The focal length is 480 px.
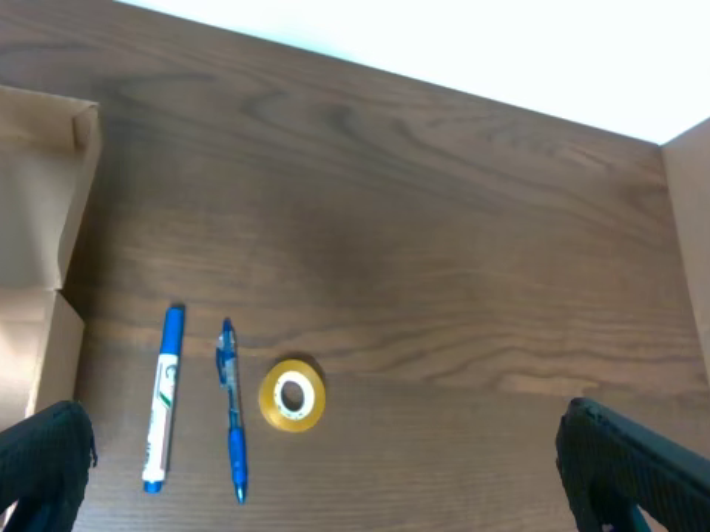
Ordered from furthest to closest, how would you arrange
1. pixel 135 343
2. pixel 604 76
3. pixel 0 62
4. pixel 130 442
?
1. pixel 604 76
2. pixel 0 62
3. pixel 135 343
4. pixel 130 442

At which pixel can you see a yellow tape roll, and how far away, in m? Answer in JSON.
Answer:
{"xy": [293, 398], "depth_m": 0.403}

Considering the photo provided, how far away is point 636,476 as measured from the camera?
0.249 ft

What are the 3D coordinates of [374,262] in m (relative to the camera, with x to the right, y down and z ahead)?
(0.019, -0.004, 0.477)

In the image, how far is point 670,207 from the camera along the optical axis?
2.124 ft

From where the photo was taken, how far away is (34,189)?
319 millimetres

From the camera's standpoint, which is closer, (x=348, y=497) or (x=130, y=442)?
(x=130, y=442)

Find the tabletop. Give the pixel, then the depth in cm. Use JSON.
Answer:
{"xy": [488, 253], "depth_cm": 52.7}

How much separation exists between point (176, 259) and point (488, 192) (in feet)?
1.137

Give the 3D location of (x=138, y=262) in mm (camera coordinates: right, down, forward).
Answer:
(-187, -3, 401)

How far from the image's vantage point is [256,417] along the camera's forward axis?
0.394 meters

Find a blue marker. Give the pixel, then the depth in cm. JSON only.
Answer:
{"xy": [160, 399], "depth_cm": 36.2}

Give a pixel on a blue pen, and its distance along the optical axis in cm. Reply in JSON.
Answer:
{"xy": [235, 421], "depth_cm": 38.4}

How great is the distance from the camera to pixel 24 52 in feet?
1.391

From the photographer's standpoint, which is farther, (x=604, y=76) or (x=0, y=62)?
(x=604, y=76)

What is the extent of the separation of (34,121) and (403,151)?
13.77 inches

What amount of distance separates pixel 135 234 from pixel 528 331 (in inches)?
15.69

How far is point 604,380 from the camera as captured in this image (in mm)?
524

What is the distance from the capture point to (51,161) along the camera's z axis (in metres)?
0.336

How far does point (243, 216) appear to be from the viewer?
0.447m

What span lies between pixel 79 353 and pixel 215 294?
0.382 ft
